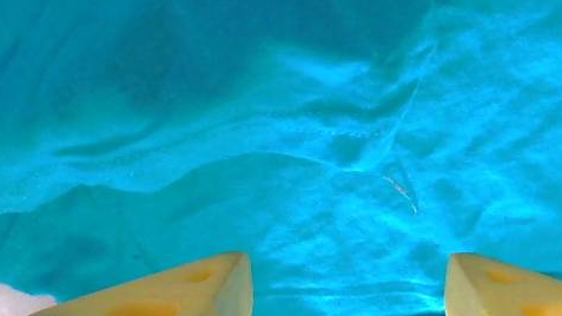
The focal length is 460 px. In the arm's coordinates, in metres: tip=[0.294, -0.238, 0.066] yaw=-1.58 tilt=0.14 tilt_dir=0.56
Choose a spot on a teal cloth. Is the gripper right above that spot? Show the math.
Teal cloth: pixel (350, 52)
Where the gripper would land: (360, 139)
Gap right in the picture: about -0.003 m
Gap up in the picture: about 0.029 m
Picture right, in the arm's axes = (cos(yaw), sin(yaw)) = (cos(-1.58), sin(-1.58)) = (-0.009, -1.000)
Picture up, in the arm's axes = (-sin(yaw), cos(yaw)) = (1.000, -0.009)
Move = gap right * picture right + gap up * picture up = -0.003 * (-0.009, -1.000) + 0.029 * (1.000, -0.009) = (0.029, 0.003) m
Goal = tip + move = (0.294, -0.238) + (0.029, 0.003) = (0.323, -0.235) m
Length of the move = sqrt(0.029^2 + 0.003^2) = 0.029 m
Lined up (within 0.02 m)? 0.029 >= 0.02, so no
